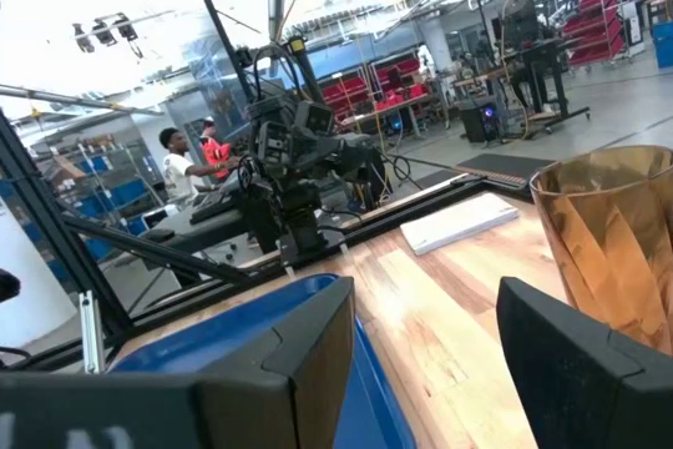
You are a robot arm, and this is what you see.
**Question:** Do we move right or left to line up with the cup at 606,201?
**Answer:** right

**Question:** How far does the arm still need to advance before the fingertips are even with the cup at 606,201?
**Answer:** around 131 mm

